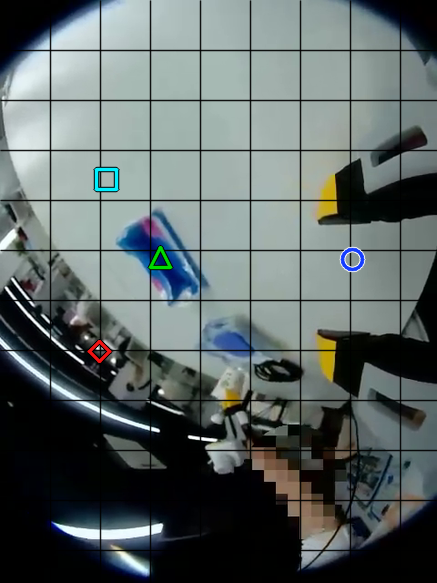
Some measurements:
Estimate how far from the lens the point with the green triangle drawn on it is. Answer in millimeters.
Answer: The point with the green triangle drawn on it sits about 243 mm away.
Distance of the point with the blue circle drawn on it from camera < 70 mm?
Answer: No.
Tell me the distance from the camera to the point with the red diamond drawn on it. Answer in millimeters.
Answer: Around 2824 mm.
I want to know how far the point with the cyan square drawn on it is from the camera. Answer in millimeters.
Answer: Estimated at 192 mm.
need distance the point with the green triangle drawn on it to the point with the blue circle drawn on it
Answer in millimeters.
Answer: I'd say 222 mm.
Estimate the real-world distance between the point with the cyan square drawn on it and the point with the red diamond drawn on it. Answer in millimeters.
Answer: Somewhere around 3723 mm.
